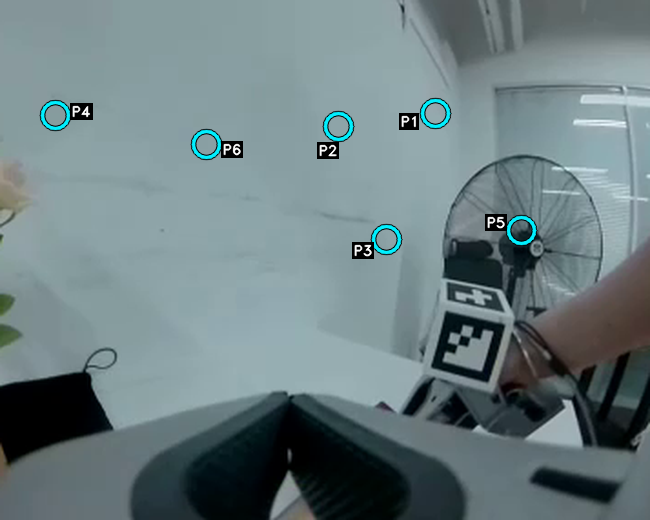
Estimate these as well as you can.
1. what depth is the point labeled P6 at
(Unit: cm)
41.4
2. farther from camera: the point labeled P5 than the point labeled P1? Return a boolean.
false
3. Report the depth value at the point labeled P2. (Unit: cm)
70.8
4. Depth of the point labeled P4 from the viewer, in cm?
22.6
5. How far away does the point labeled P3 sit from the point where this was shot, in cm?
104.6
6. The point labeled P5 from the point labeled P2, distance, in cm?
90.6
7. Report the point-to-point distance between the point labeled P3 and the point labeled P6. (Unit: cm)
77.5
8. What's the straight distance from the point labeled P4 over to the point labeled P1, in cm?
176.2
